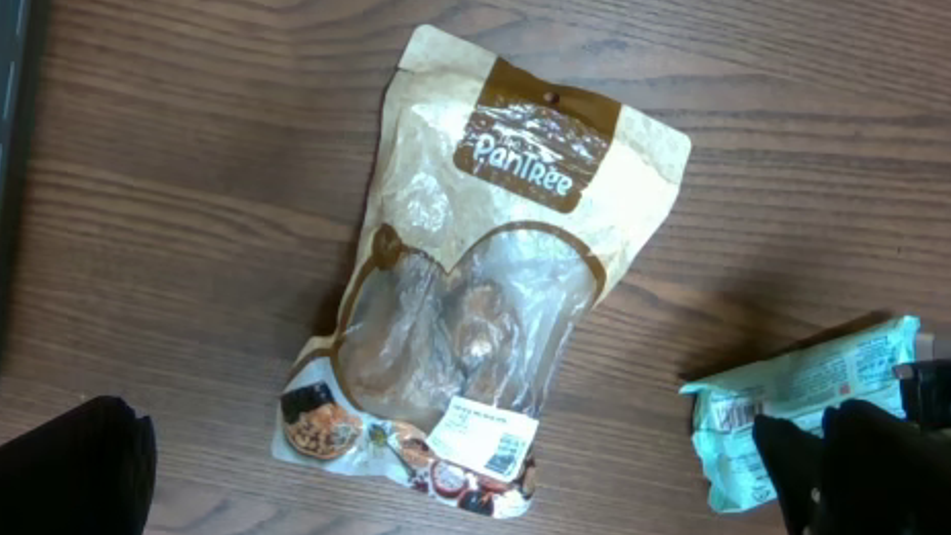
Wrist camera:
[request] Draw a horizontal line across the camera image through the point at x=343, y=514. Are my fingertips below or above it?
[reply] The fingertips appear above the point at x=343, y=514 in the camera image.
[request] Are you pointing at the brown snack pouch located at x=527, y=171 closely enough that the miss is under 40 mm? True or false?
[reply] false
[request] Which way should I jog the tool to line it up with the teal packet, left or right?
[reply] Looks like right.
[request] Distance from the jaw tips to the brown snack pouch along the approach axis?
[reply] 235 mm along the approach axis.
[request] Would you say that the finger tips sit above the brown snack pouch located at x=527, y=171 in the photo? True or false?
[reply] False.
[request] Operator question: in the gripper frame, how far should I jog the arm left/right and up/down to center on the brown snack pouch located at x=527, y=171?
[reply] Move the gripper 32 mm right and 60 mm down.
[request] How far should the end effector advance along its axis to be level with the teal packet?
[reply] I'd say 200 mm.
